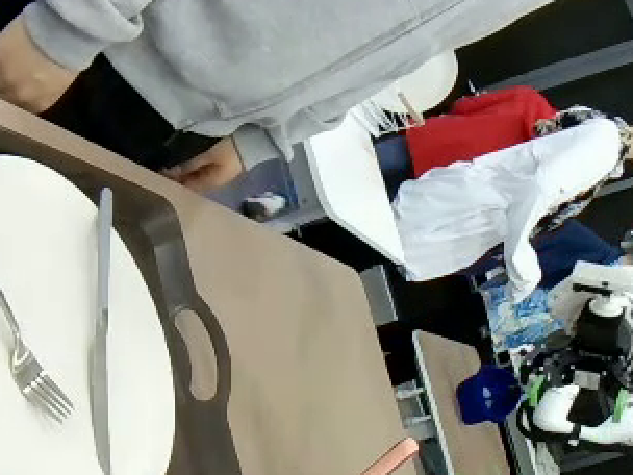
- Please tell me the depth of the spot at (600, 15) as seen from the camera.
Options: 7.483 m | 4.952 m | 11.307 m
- 4.952 m
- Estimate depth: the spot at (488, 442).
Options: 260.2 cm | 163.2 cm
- 260.2 cm
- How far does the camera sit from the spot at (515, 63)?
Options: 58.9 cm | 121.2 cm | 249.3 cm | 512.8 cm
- 512.8 cm
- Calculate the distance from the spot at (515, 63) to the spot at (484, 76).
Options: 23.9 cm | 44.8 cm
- 23.9 cm
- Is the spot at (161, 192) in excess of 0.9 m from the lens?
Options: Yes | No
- No
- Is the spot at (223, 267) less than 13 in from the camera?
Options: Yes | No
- No
